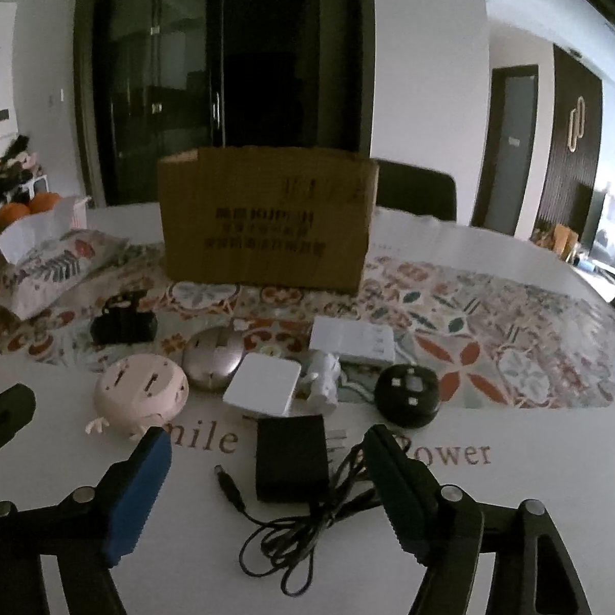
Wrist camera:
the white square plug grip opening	0.046 meters
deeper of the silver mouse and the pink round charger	the silver mouse
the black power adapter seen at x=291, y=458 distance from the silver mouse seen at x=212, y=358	0.099 meters
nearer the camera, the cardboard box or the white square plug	the white square plug
